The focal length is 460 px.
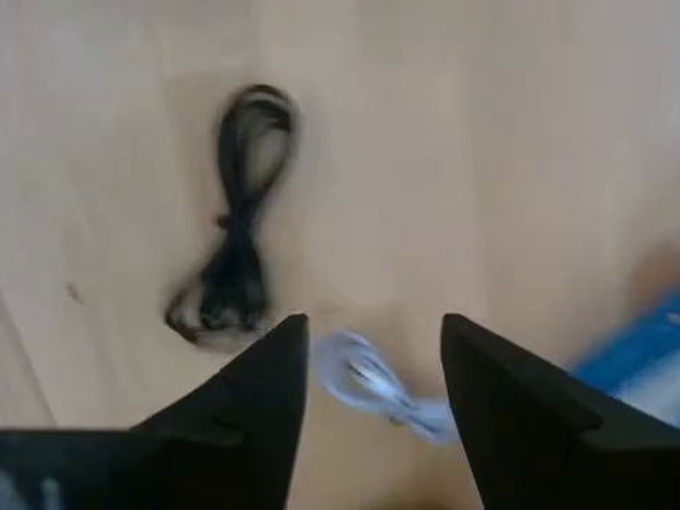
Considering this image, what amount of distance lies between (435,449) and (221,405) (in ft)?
0.81

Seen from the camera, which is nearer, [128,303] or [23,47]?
[23,47]

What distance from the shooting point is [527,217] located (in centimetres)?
24.7

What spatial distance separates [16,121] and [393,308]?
0.19m

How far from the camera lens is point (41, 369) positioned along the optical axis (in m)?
0.21

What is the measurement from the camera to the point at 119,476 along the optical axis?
1.37 inches

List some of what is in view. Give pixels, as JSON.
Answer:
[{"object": "silvery cable", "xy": [367, 376]}]

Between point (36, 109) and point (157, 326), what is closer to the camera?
point (36, 109)

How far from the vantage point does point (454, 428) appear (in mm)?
271

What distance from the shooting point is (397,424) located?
26.5cm

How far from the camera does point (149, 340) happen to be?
0.22 metres

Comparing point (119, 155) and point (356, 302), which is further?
point (356, 302)

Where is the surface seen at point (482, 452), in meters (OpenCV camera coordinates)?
(0.026, 0.036, 0.083)

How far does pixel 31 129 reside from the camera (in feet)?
0.61

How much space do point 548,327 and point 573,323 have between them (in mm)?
16

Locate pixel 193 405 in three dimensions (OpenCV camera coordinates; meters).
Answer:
(-0.020, 0.021, 0.062)

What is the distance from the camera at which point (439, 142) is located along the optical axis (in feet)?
0.74

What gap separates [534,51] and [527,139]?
0.136 ft
